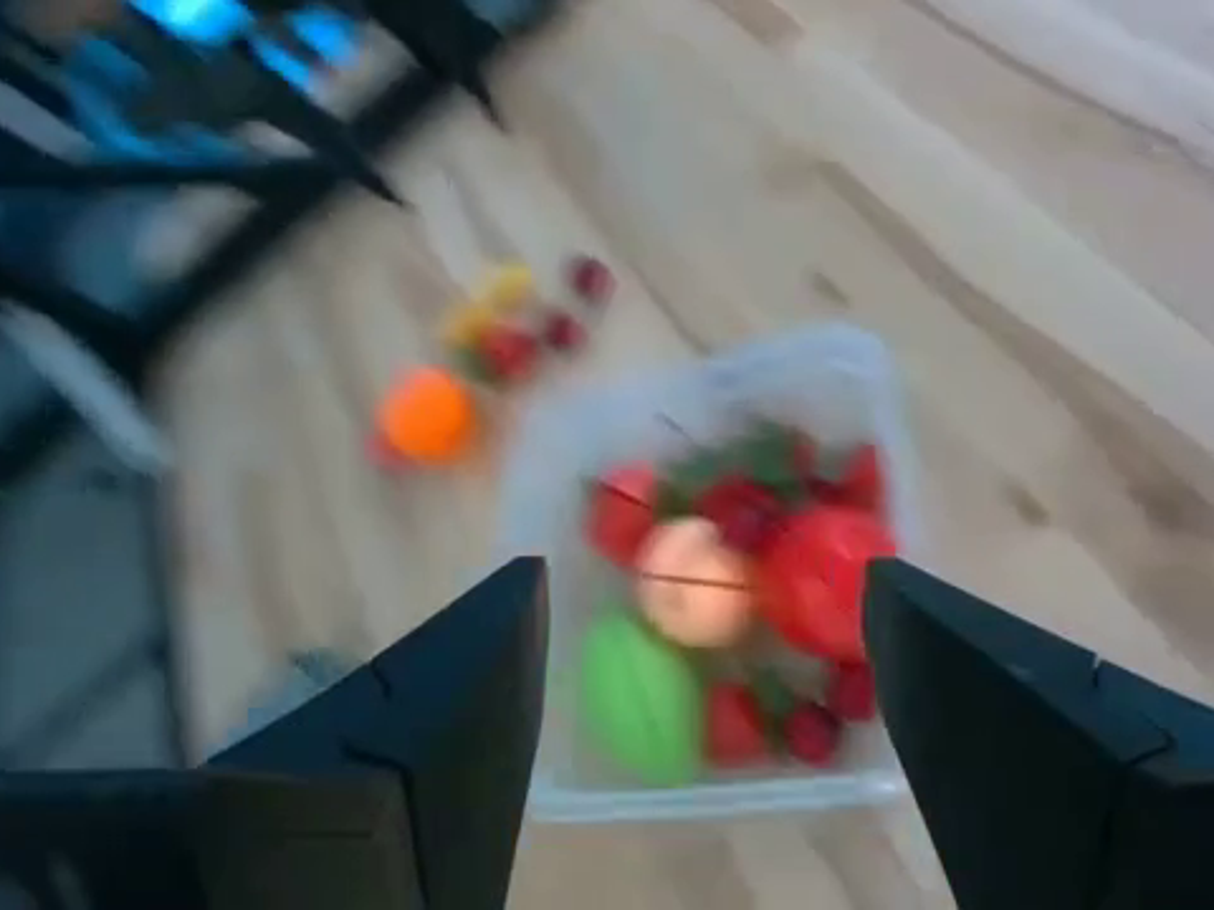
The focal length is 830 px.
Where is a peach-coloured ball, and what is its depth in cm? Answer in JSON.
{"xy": [694, 592], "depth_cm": 31.7}
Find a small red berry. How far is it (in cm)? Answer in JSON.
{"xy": [813, 731], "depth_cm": 30.8}
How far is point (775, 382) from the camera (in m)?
0.392
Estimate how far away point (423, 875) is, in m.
0.058
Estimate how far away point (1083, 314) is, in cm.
33.8
